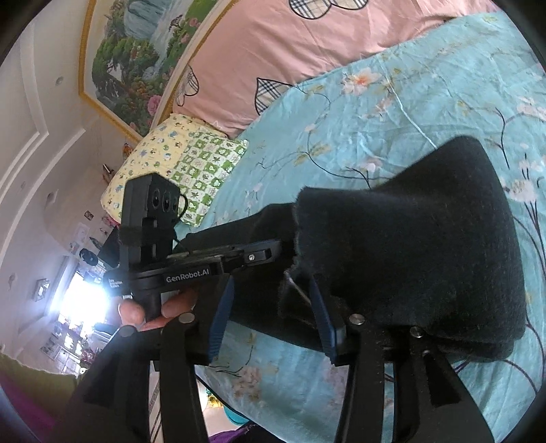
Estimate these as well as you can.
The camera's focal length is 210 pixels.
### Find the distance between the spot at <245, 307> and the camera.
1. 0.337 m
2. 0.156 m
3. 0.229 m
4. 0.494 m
3

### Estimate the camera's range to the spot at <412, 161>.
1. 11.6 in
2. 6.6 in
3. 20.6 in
2

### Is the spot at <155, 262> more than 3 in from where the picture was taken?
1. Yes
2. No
1

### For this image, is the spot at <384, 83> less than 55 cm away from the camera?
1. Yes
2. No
1

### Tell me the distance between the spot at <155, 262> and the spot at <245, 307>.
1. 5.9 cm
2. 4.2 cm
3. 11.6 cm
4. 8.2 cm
3

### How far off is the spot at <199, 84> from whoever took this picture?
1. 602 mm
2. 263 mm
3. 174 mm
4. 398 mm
1

